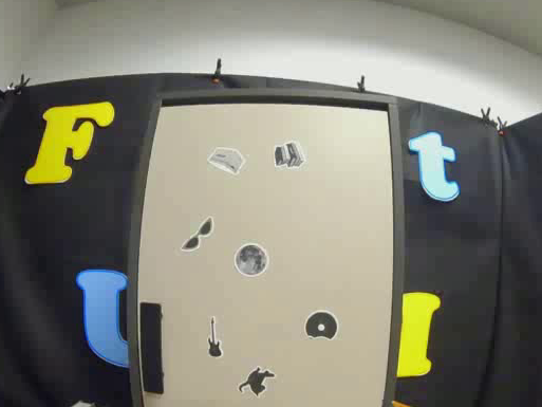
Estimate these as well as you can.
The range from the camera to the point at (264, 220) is 0.45 meters.
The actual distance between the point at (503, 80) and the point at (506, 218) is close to 1.09 meters.
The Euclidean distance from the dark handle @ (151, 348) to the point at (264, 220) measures 0.25 meters.
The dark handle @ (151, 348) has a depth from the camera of 0.39 meters.
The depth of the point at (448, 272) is 0.99 meters.
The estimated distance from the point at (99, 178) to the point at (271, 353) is 0.79 meters.
